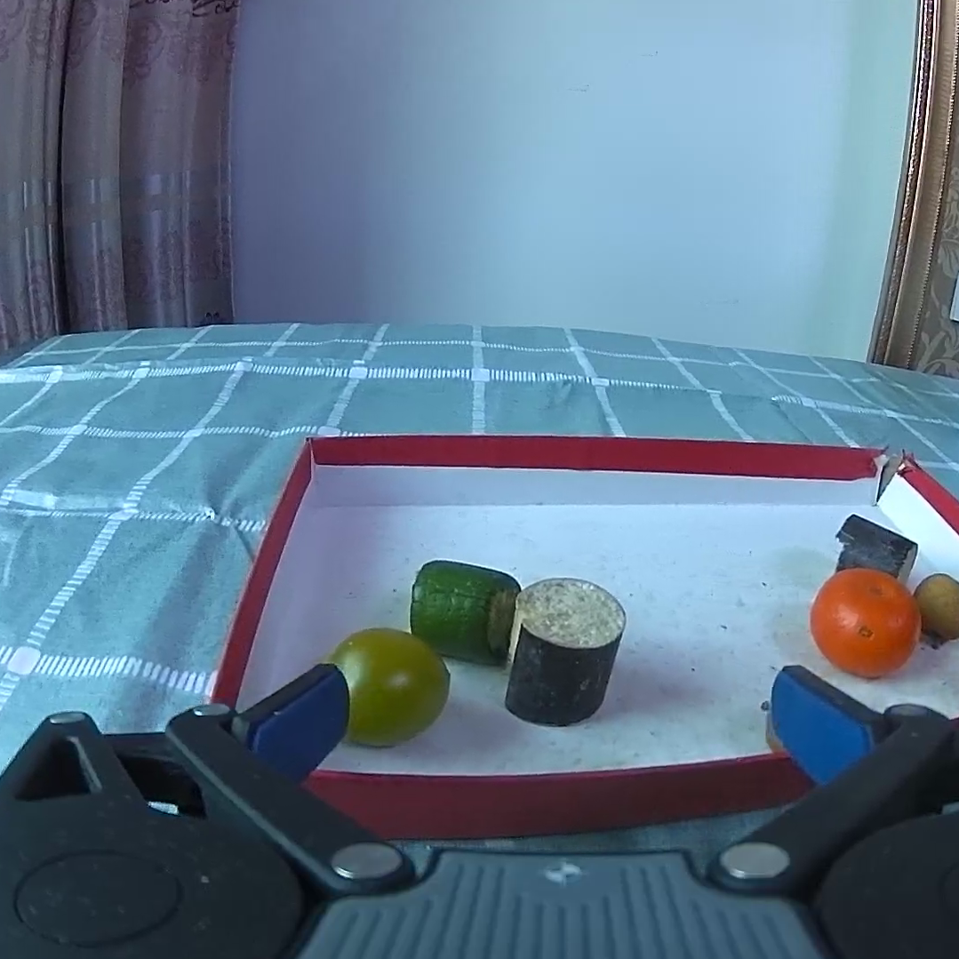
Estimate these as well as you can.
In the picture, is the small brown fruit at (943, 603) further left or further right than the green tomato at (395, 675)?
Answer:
right
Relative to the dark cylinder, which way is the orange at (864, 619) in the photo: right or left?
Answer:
right
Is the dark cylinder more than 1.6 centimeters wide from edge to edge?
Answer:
yes
